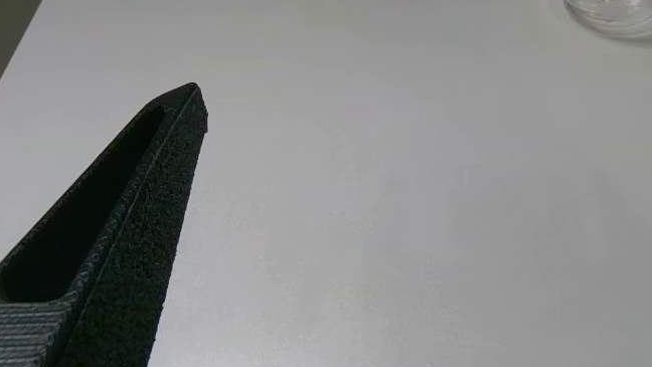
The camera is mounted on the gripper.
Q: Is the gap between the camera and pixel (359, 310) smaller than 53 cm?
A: Yes
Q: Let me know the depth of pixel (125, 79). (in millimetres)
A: Around 458 mm
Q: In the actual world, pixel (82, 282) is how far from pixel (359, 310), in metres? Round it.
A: Around 0.24 m
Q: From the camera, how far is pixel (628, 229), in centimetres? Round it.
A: Around 31 cm
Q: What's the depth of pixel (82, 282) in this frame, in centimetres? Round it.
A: Around 8 cm
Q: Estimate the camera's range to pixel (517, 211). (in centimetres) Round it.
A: Around 33 cm
